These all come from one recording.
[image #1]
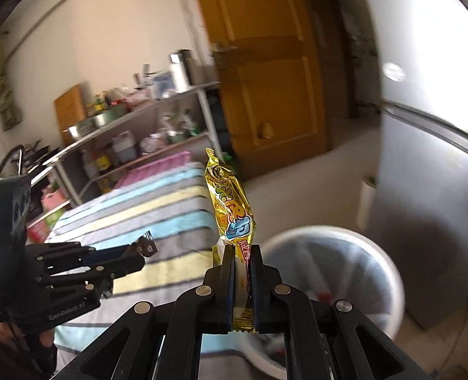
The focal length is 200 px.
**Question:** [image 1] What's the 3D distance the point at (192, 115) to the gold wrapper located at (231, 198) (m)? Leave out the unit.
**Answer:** 1.35

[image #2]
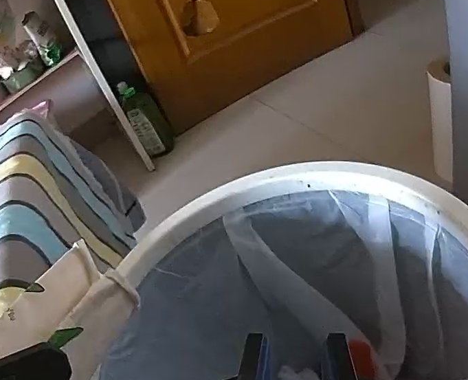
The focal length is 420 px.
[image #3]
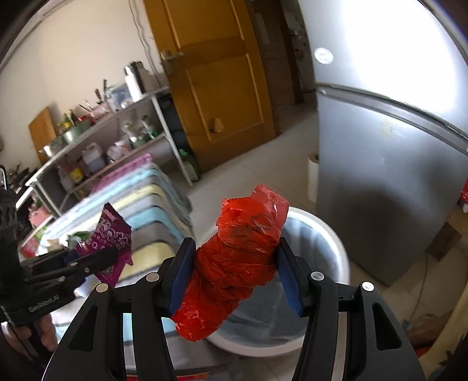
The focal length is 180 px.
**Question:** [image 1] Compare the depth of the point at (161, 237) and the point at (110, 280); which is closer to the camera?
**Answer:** point at (110, 280)

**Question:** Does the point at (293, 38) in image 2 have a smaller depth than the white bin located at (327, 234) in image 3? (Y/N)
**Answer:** N

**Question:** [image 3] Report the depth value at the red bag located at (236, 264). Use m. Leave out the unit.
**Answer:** 0.10

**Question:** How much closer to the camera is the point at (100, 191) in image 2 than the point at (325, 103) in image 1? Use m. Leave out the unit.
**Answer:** 0.71

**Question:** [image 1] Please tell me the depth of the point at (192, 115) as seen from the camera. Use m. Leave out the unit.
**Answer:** 1.33

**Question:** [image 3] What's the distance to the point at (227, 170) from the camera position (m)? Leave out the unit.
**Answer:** 1.35

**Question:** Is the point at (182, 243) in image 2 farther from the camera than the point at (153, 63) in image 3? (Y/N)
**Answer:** N

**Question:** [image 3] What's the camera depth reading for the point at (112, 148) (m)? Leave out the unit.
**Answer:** 1.11

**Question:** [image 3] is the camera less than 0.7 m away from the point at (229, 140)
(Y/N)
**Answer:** N

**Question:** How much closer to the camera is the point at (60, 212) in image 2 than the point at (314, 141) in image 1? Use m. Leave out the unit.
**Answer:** 1.05

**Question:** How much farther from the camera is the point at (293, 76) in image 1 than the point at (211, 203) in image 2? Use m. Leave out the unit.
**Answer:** 0.89

